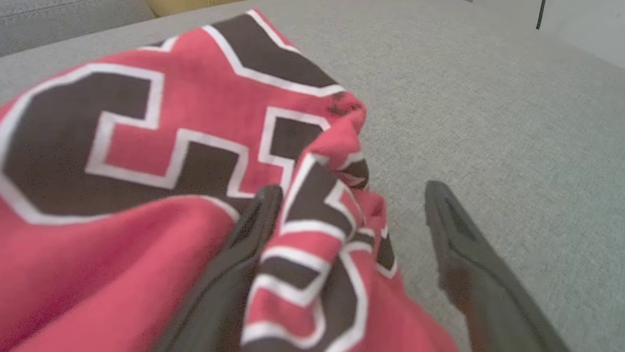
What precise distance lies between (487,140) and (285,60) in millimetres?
185

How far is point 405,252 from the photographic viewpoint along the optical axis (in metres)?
0.164

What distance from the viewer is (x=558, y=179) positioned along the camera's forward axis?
22.5 centimetres

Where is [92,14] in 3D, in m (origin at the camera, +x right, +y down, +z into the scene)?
(-0.258, -0.190, 0.450)

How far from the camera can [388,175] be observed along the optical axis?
7.96 inches

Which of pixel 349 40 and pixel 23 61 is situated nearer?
pixel 23 61

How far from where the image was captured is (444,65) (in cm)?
32.3

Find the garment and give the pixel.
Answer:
(94, 191)

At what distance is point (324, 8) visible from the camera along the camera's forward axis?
39.7 cm

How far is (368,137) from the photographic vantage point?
223 mm

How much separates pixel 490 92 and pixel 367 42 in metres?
0.120

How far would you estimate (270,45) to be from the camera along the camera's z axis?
113 mm

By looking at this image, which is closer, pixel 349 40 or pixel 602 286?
pixel 602 286

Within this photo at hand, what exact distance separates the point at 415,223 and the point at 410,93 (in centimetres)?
13.0

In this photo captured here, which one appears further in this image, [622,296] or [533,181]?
[533,181]

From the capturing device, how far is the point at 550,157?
9.48 inches

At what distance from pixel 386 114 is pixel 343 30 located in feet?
0.494

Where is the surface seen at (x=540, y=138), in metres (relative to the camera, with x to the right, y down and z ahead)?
(0.168, -0.027, 0.256)
